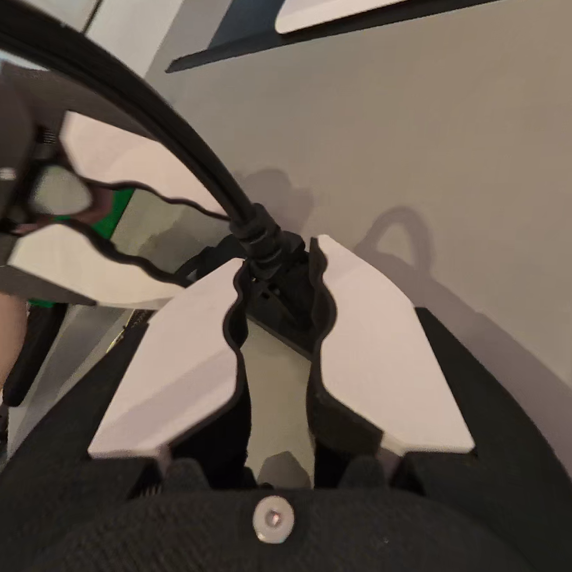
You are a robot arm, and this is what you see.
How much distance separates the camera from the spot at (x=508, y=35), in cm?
around 16.2 cm

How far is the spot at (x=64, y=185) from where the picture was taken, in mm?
around 172 mm

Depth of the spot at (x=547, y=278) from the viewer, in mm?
around 124 mm

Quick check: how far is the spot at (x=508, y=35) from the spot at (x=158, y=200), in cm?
around 34.3 cm

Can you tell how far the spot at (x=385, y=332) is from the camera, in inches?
around 3.6 in

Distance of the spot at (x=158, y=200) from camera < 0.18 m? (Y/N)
N

